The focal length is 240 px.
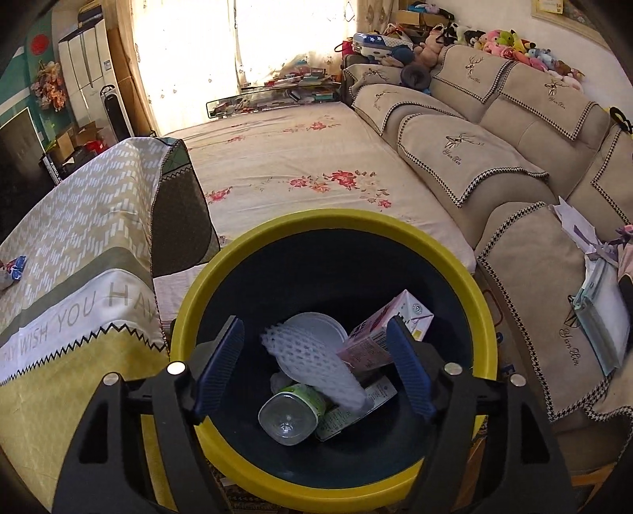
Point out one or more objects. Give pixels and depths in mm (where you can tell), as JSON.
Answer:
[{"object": "floral mattress", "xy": [296, 158], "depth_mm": 1224}, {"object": "white foam net", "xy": [316, 363]}, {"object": "pink carton", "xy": [379, 332], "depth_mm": 193}, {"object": "yellow-rimmed bin", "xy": [332, 225], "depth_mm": 216}, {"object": "green-labelled cup", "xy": [292, 411], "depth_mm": 188}, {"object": "crumpled wrapper", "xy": [12, 271]}]

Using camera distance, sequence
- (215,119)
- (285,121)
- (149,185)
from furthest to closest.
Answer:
(215,119)
(285,121)
(149,185)

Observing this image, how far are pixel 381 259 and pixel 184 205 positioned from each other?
1.239 feet

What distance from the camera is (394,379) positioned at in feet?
0.909

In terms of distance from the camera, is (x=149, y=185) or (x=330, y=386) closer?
(x=330, y=386)

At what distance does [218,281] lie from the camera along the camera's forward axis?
0.610 ft

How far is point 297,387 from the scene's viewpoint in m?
0.212

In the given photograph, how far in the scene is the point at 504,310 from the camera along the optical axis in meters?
0.603

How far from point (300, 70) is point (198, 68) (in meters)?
1.062

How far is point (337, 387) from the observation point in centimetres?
21.7

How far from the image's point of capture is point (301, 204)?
96.9 centimetres

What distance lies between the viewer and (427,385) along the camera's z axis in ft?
0.213

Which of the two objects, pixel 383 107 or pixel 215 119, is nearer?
pixel 383 107

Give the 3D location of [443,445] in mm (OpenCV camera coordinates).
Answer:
(31, 45, 39)

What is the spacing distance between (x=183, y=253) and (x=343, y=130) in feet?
4.551

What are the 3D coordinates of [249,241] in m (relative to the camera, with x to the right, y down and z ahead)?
(-0.054, -0.014, 0.201)

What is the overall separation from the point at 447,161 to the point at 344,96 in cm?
157.4

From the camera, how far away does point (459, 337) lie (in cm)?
16.1
